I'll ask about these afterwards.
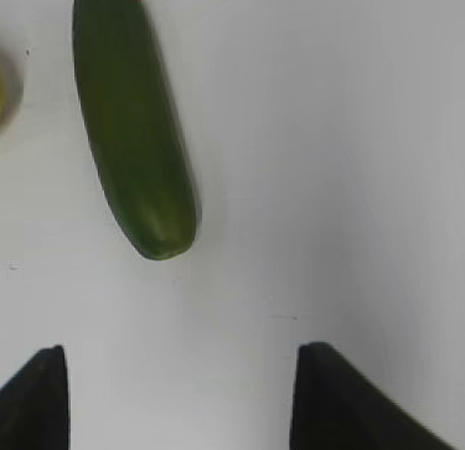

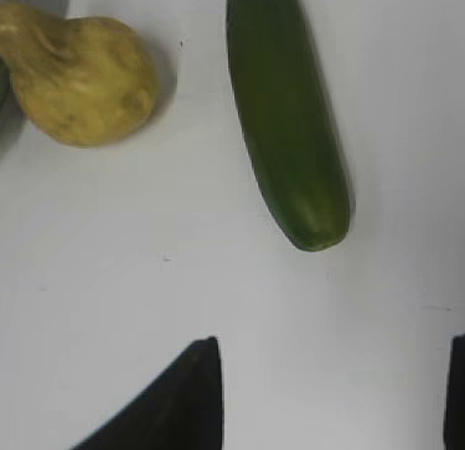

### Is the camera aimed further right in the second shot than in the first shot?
No.

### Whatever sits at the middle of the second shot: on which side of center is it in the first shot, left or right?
Left.

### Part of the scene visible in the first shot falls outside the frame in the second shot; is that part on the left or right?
Right.

